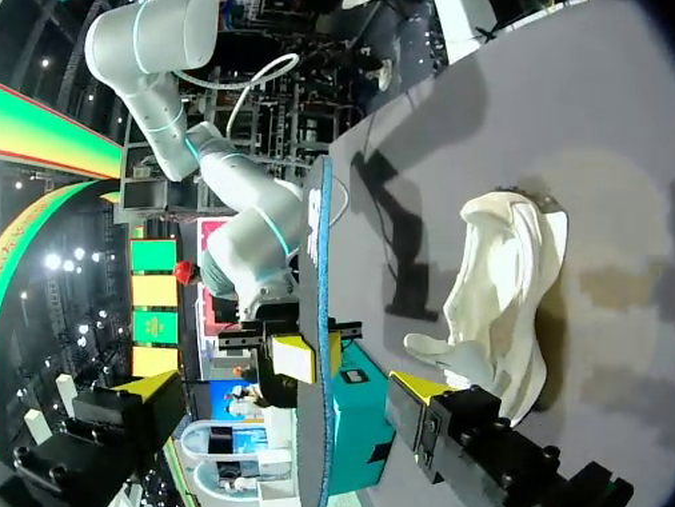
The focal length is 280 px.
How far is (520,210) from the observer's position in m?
0.216

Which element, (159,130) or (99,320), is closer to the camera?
(159,130)

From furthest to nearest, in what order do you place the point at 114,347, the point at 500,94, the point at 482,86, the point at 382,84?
the point at 114,347 > the point at 382,84 > the point at 482,86 > the point at 500,94

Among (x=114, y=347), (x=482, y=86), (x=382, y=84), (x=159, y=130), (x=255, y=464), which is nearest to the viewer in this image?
(x=482, y=86)

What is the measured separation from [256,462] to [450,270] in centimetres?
632.6

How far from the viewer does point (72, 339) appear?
3.756 meters

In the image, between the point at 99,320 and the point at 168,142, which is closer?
the point at 168,142

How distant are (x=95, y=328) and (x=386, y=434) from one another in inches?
284.33

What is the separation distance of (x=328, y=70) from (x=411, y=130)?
2573 mm

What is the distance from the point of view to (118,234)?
561.8 centimetres

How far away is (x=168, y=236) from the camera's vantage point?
6123mm

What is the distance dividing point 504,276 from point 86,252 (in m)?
7.011

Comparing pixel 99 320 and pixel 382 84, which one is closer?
pixel 382 84

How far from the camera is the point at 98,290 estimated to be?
490.0 cm

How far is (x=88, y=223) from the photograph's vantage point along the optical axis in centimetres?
442.8

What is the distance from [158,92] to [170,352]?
295.59 inches

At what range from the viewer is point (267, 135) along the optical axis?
223.9cm

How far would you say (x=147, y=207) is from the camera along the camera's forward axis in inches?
74.67

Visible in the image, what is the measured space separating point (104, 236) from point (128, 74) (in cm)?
722.7

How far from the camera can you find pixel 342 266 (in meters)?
0.877

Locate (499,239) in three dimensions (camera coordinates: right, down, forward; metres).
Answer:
(0.177, -0.018, 0.270)

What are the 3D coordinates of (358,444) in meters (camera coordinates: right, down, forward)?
(0.056, 0.386, 0.481)

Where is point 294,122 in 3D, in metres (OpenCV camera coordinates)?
(-0.340, -1.143, 2.243)
